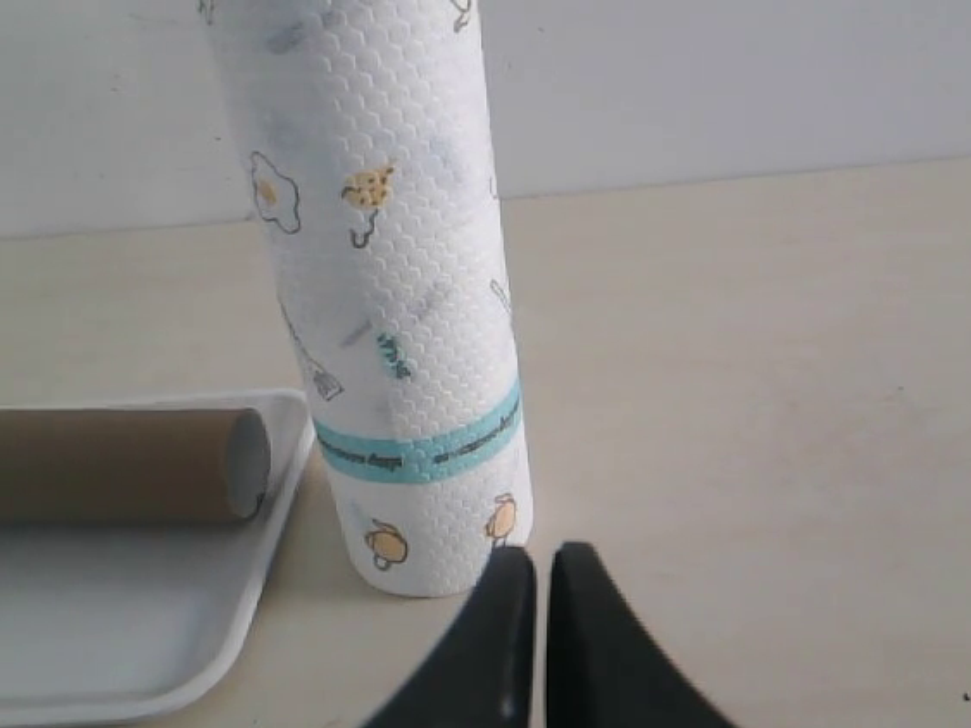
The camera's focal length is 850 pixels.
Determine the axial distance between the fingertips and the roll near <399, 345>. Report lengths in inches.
6.5 inches.
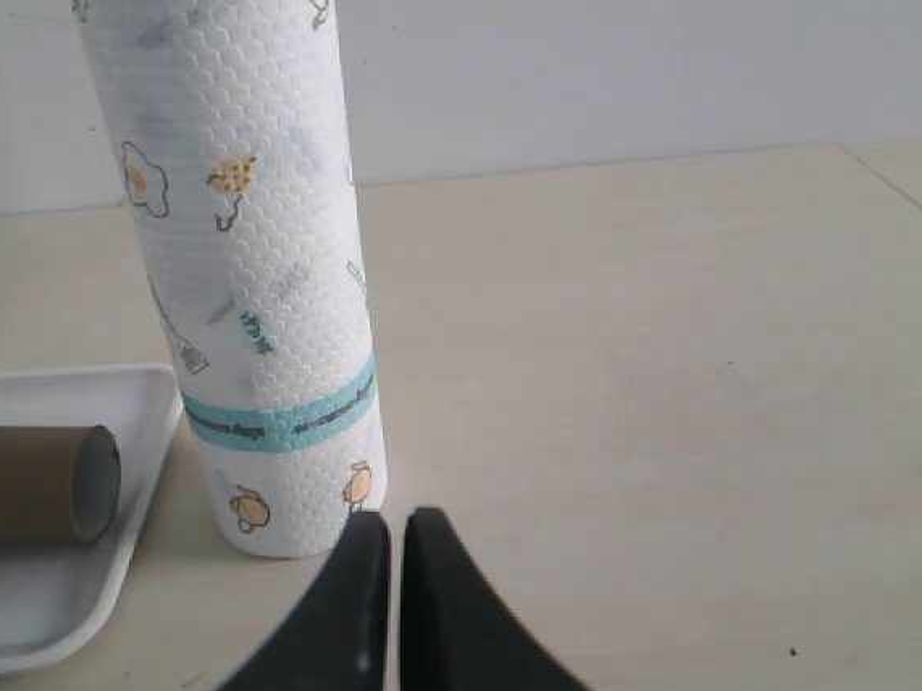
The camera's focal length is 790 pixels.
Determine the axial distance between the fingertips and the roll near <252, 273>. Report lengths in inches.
6.4 inches.
